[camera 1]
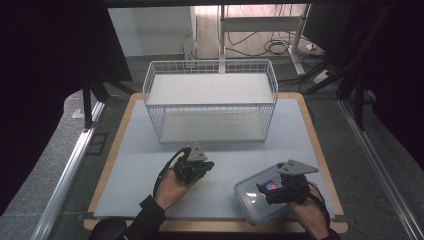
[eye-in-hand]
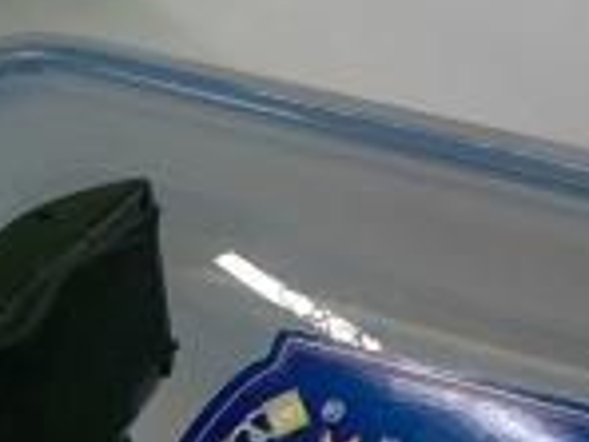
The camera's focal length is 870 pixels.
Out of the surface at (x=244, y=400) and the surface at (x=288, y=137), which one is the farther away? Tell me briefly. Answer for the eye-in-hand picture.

It's the surface at (x=288, y=137).

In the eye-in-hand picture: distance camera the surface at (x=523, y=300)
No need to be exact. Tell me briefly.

That's 18 centimetres.

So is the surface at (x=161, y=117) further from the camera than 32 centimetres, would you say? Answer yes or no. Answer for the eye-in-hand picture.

no

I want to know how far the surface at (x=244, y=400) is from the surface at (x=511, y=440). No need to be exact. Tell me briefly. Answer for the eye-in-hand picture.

Somewhere around 3 centimetres.

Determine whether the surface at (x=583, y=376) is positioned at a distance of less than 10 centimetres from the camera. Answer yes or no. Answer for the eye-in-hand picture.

no

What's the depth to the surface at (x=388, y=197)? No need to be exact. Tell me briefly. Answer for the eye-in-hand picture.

Roughly 20 centimetres from the viewpoint.

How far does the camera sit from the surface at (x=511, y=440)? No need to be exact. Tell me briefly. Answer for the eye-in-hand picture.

Roughly 9 centimetres.

